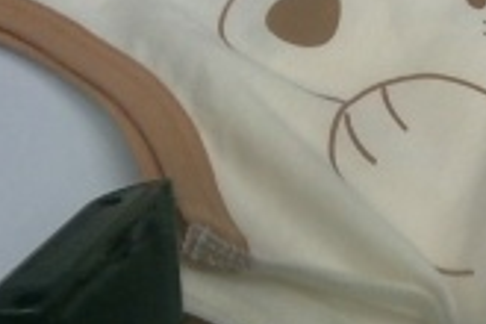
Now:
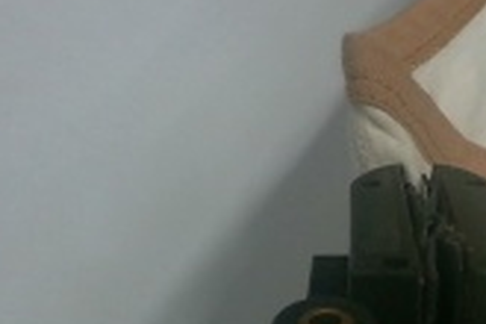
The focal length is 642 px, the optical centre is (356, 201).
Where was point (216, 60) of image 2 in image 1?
out of view
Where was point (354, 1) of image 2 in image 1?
out of view
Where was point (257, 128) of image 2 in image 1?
out of view
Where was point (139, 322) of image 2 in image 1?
out of view
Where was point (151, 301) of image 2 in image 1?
out of view
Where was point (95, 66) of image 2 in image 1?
out of view
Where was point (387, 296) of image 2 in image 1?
on the gripper
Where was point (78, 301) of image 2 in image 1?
out of view
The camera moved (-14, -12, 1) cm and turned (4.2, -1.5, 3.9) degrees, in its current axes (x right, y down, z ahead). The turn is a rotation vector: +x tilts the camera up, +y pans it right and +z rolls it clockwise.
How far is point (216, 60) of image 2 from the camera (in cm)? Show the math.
Same point in image 1: out of view, so can't triangulate
Estimated depth: about 25.1 cm
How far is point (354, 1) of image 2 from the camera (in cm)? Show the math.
Same point in image 1: out of view, so can't triangulate
Estimated depth: about 26.7 cm
